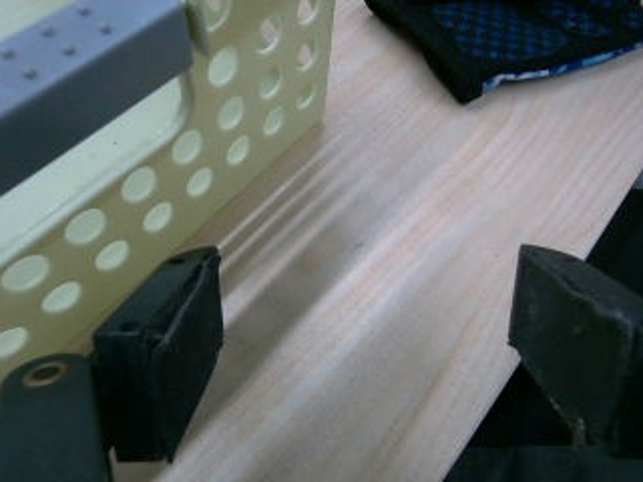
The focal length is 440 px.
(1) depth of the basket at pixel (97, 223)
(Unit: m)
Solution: 0.100
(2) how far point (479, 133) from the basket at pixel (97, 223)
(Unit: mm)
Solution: 133
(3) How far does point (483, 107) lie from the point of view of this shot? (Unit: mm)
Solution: 170
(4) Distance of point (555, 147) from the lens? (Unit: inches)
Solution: 6.3
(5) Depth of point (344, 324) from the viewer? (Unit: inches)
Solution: 5.1
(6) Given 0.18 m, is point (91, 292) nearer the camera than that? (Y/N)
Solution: Y
